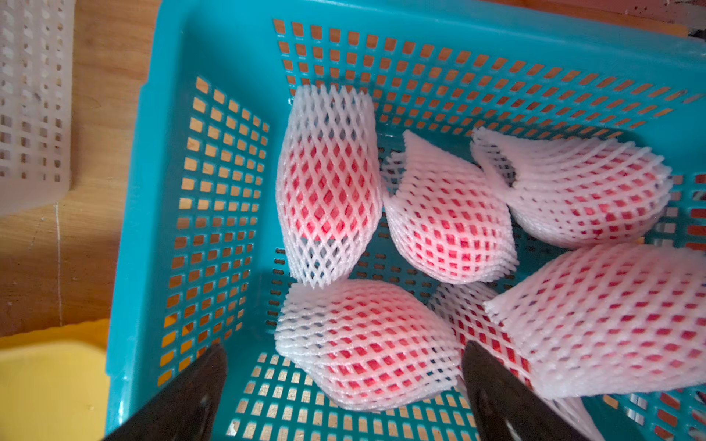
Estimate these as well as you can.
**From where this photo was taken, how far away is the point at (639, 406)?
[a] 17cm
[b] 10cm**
a

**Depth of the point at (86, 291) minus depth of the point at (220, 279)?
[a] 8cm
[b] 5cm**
b

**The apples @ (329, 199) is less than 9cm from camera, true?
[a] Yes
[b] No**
b

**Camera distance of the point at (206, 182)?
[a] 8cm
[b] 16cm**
b

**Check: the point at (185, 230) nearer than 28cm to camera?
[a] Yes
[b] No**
a

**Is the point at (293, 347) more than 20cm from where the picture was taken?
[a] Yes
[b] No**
b

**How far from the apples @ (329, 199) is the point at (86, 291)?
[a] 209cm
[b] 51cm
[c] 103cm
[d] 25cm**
d

